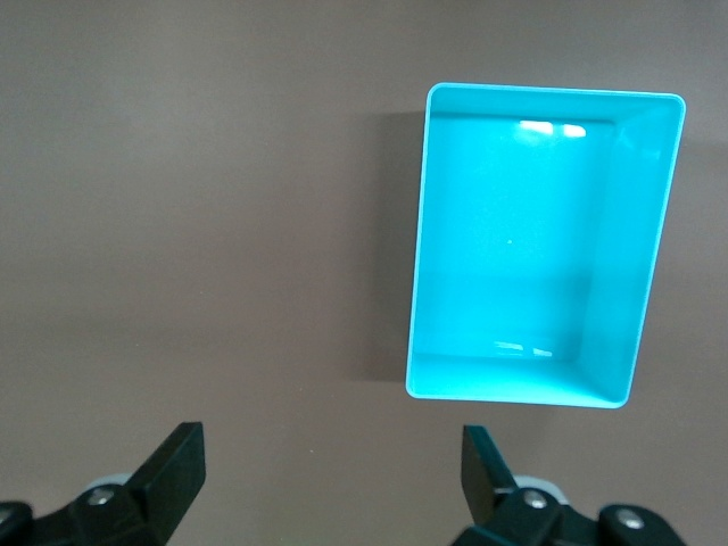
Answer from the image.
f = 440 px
[INFO] proximity winner point (663, 292) vs point (225, 515): point (663, 292)
[INFO] distance camera to point (528, 250): 21.2 inches
[INFO] point (325, 278) camera distance: 21.8 inches
[INFO] point (589, 380) distance to camera: 20.5 inches
[INFO] point (18, 377) depth: 23.5 inches
